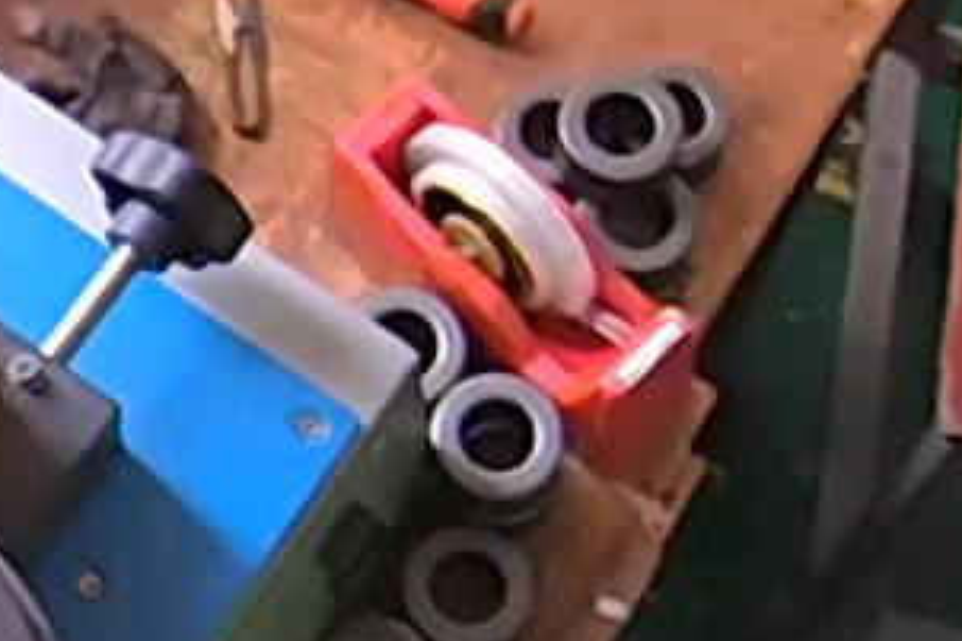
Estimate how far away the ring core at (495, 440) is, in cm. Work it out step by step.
Edges: (428, 440), (565, 440)
Physical span ≈ 6.4 cm
Span in pixels = 565 - 428 = 137 px
Focal length ≈ 1830 px
Depth = focal length × physical span / span in pixels = 1830 × 6.4 / 137 = 85.5 cm
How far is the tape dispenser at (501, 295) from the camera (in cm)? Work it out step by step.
Edges: (349, 122), (666, 437)
Physical span ≈ 21.9 cm
Span in pixels = √((666 - 349)² + (437 - 122)²) = 447 px
Depth = focal length × physical span / span in pixels = 1830 × 21.9 / 447 = 89.7 cm
